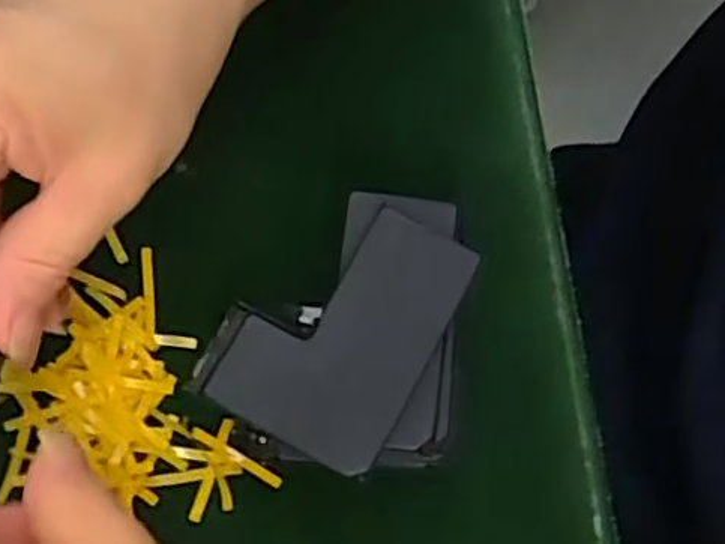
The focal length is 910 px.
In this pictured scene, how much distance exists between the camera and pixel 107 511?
209 millimetres

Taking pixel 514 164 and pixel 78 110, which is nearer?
pixel 78 110

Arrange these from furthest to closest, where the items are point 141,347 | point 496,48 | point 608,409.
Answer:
point 608,409 → point 496,48 → point 141,347

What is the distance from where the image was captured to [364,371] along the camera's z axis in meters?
0.265

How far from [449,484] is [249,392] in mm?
80

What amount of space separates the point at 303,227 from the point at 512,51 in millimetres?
99

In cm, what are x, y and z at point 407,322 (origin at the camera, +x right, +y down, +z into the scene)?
(1.3, 1.5, 26.8)

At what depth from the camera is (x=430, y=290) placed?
269mm

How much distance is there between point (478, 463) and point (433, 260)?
0.076 meters

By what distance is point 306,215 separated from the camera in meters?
0.309

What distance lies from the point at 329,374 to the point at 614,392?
14.3 cm

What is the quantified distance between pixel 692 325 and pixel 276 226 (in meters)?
0.147

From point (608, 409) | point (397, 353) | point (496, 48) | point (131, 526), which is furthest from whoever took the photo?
point (608, 409)

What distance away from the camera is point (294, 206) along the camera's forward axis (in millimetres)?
308

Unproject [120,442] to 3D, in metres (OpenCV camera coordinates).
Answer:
(-0.076, 0.053, 0.283)

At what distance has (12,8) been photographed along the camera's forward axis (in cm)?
20.6

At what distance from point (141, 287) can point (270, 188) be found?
5.4 cm

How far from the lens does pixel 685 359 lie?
322 mm

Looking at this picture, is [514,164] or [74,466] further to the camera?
[514,164]

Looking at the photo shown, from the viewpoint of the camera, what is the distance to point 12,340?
22.6cm

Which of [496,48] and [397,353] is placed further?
[496,48]

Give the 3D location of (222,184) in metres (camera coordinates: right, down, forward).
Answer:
(-0.047, -0.029, 0.304)

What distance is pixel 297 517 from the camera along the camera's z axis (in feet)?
0.947
